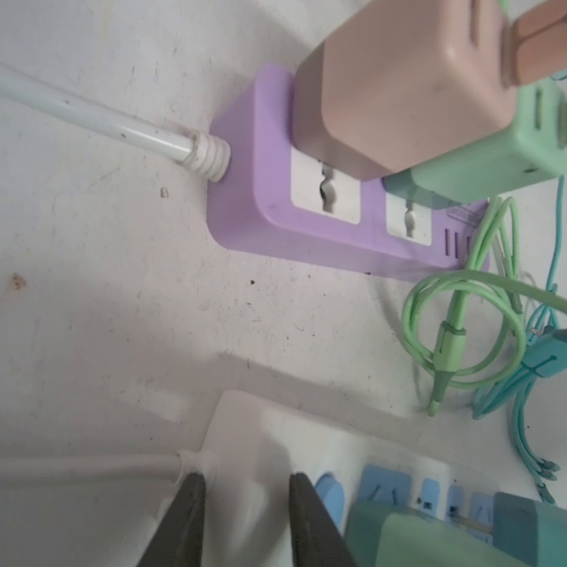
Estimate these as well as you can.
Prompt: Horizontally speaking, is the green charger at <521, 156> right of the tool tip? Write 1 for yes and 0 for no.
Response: 1

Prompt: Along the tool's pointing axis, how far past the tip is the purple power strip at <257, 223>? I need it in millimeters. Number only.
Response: 39

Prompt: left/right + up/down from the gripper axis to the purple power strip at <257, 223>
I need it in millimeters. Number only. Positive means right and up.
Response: 7, 66

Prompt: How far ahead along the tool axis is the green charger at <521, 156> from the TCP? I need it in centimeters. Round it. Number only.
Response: 4

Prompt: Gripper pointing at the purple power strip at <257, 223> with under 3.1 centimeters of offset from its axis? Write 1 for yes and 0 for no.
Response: 0

